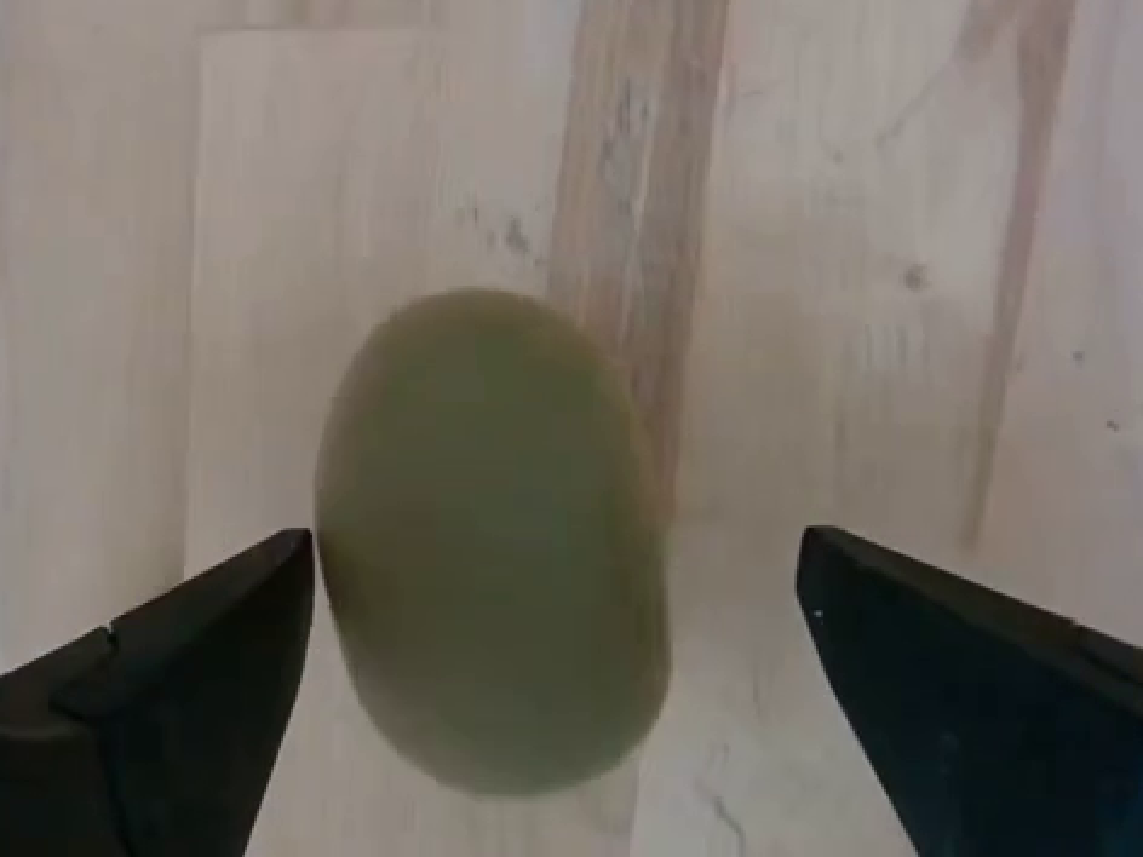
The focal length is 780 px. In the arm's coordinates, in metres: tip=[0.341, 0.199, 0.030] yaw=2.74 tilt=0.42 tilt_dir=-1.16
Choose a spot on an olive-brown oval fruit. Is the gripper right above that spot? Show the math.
Olive-brown oval fruit: at (487, 538)
Spot straight below the gripper: (553, 558)
Error right in the picture: about -0.005 m
Error up in the picture: about 0.005 m
Picture right, in the arm's axes = (cos(yaw), sin(yaw)) = (cos(2.74), sin(2.74)) = (-0.920, 0.391)
Picture up, in the arm's axes = (-sin(yaw), cos(yaw)) = (-0.391, -0.920)
Move = error right * picture right + error up * picture up = -0.005 * (-0.920, 0.391) + 0.005 * (-0.391, -0.920) = (0.003, -0.007) m
New position = tip + move = (0.341, 0.199) + (0.003, -0.007) = (0.344, 0.192) m
Length of the move = sqrt(0.003^2 + (-0.007)^2) = 0.008 m
Lined up (within 0.02 m)? 0.008 < 0.02, so yes
